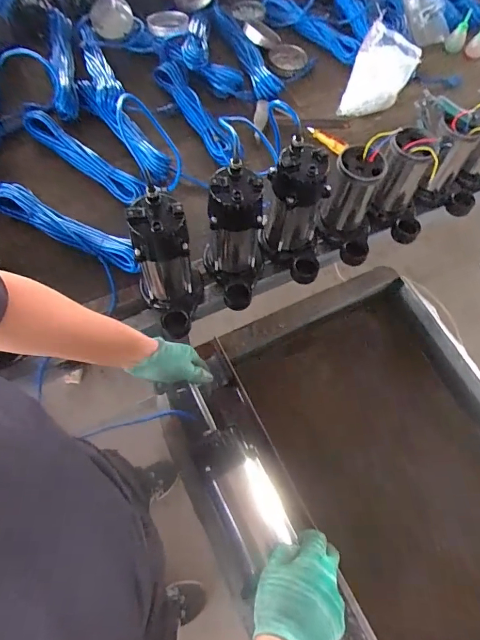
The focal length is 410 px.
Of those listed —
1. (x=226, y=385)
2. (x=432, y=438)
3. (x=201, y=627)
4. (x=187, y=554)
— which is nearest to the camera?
(x=226, y=385)

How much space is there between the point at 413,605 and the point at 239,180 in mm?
989

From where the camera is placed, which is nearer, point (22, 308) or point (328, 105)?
point (22, 308)

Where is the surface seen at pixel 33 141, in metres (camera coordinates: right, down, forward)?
(-0.505, -0.437, 1.006)

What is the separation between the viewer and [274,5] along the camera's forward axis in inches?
48.80

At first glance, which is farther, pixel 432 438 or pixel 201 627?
pixel 201 627

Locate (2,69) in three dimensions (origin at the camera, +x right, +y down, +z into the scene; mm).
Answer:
(-582, -614, 1008)

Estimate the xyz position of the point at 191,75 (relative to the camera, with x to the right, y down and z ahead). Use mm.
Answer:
(-134, -679, 1138)

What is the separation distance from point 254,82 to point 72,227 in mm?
659

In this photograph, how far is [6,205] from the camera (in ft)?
2.87

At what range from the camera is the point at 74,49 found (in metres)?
1.09

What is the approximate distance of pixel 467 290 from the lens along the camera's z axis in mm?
1912

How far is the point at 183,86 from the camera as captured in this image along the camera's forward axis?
43.30 inches

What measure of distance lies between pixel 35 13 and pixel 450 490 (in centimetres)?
170.3

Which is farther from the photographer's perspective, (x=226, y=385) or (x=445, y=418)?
(x=445, y=418)

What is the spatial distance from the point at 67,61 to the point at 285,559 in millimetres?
1246

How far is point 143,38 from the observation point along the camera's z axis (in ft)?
3.69

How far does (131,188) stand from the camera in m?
0.92

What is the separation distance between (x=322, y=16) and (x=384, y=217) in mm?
787

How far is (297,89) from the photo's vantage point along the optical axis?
1127 millimetres

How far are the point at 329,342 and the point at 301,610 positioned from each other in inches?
23.43

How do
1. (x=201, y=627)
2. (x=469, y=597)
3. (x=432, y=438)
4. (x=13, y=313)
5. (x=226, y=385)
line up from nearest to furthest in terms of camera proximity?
(x=13, y=313), (x=226, y=385), (x=469, y=597), (x=432, y=438), (x=201, y=627)

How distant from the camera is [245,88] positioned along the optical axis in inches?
44.66
